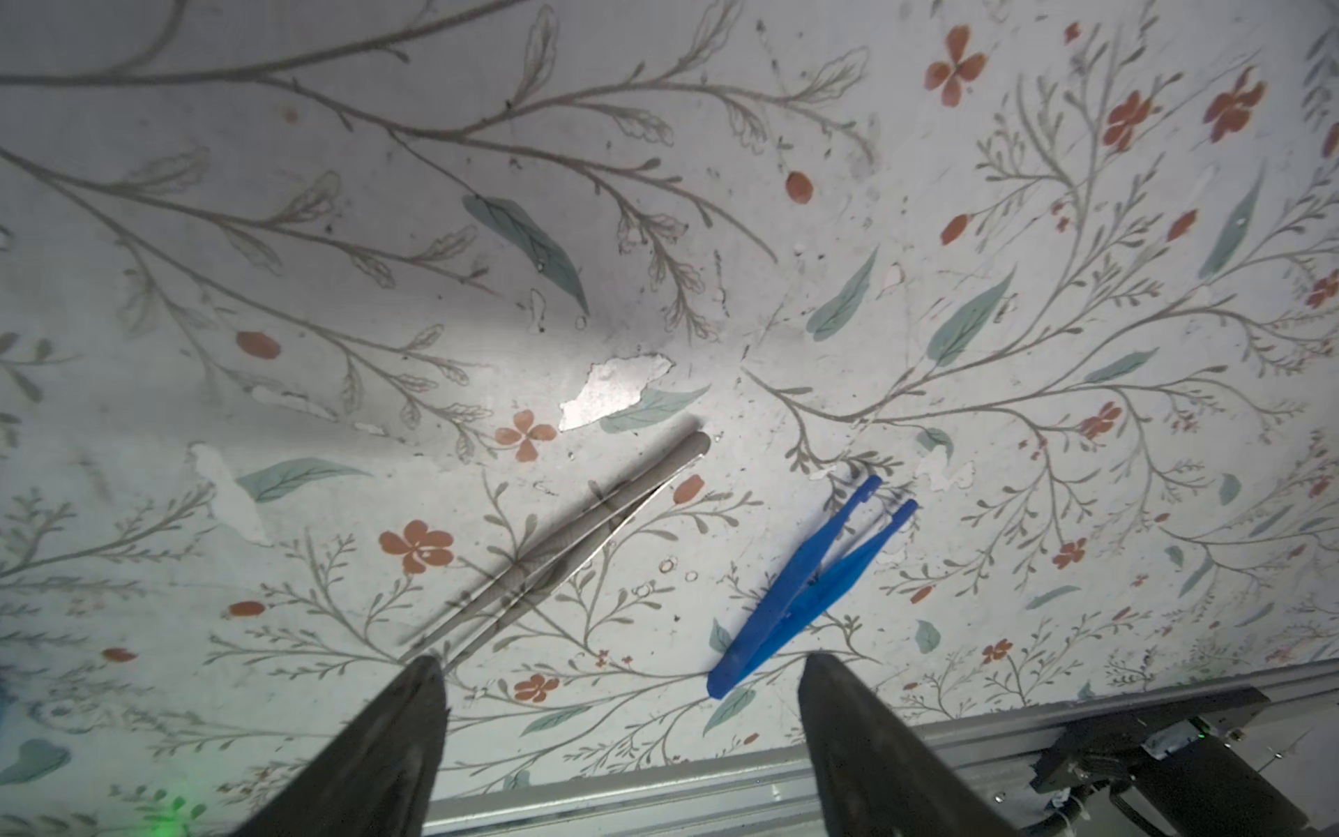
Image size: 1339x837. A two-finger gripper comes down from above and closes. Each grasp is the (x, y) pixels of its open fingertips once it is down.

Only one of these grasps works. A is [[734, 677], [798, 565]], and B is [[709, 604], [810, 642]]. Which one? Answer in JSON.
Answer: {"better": "B", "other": "finger_hits_object"}

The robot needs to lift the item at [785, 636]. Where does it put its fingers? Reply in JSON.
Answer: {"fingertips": [[759, 530], [876, 585]]}

